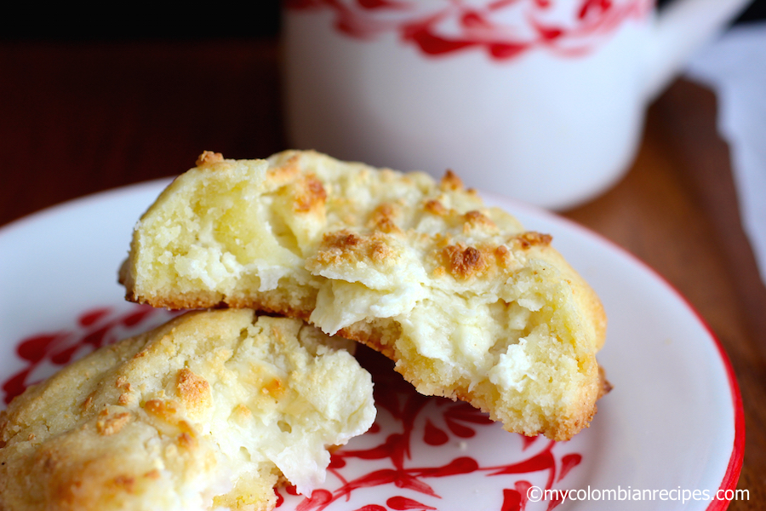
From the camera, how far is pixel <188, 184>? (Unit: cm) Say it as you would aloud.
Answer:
eighteen centimetres
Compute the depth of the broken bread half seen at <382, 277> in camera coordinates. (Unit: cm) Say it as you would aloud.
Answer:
eighteen centimetres
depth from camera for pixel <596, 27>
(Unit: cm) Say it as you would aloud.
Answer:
twenty-four centimetres
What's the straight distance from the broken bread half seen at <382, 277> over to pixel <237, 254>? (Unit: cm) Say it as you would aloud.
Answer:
three centimetres
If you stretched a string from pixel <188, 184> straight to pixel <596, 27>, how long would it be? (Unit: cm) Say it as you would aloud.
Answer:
eleven centimetres
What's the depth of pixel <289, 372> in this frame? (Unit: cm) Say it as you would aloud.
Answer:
eighteen centimetres
